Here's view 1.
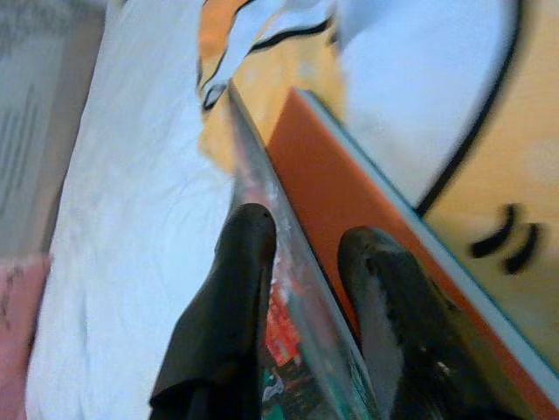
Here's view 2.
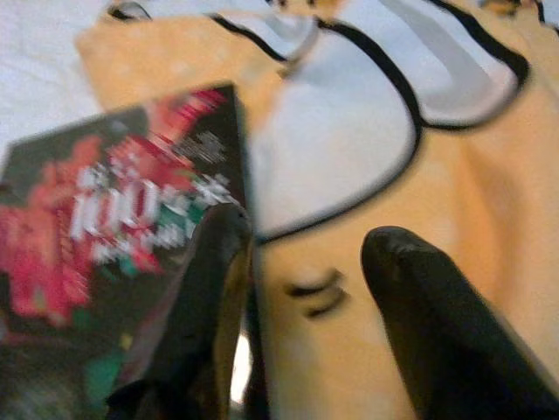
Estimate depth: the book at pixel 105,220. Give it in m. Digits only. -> 0.163
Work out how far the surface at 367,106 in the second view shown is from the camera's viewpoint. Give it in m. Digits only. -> 0.161
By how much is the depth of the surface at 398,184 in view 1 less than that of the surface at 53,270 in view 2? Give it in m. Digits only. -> 0.030
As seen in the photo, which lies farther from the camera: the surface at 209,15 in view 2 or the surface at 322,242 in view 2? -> surface at 209,15 in view 2
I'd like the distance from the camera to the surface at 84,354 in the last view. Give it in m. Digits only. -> 0.132
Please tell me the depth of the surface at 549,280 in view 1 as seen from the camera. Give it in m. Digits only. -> 0.091
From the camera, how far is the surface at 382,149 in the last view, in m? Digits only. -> 0.152
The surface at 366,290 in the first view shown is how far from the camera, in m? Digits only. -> 0.081
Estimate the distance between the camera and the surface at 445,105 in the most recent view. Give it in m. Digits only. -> 0.154
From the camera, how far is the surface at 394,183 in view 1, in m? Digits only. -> 0.125
